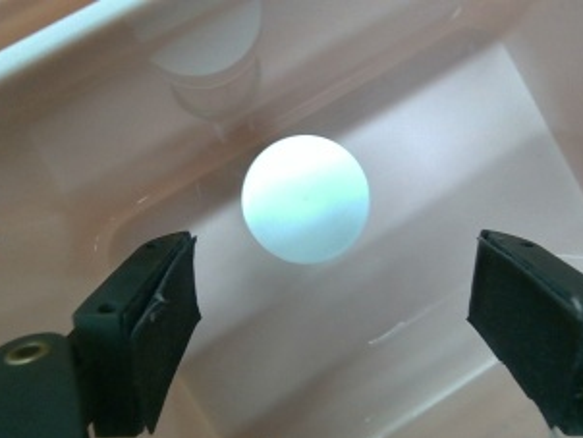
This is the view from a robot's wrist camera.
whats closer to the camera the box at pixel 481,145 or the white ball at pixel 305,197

the white ball

